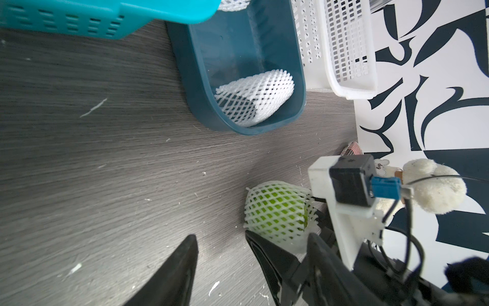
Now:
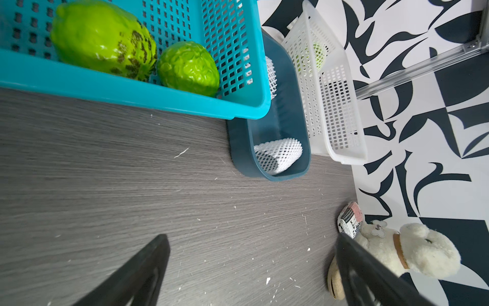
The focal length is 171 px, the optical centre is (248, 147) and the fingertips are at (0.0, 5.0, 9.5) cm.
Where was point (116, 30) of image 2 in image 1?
out of view
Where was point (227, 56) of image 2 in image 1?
out of view
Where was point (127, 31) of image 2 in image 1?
out of view
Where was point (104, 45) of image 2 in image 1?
out of view
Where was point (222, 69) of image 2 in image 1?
out of view
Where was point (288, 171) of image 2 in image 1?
[273, 118]
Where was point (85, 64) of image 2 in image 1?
out of view
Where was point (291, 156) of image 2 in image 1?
[278, 95]
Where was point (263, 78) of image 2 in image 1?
out of view
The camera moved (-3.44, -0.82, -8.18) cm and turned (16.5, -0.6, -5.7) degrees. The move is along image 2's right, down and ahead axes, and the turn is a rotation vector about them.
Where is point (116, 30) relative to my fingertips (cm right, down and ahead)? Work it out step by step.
Same point in image 1: out of view, so can't triangulate
Depth: about 13.8 cm
Right of the camera: about -10.7 cm
Down from the camera: about -8.9 cm
From the fingertips = (right, down, depth) - fingertips = (-10.7, -8.9, 13.8) - (0.0, 5.0, 9.5) = (-10.7, -13.9, 4.3) cm
Would the fingertips close on that exact spot? no
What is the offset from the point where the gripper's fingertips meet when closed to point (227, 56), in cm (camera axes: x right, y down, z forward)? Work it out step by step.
Same point in image 1: out of view, so can't triangulate
Depth: about 24.4 cm
Right of the camera: about -3.0 cm
Down from the camera: about -12.1 cm
From the fingertips = (right, down, depth) - fingertips = (-3.0, -12.1, 24.4) - (0.0, 5.0, 9.5) = (-3.0, -17.1, 14.9) cm
Would the fingertips close on that exact spot? no
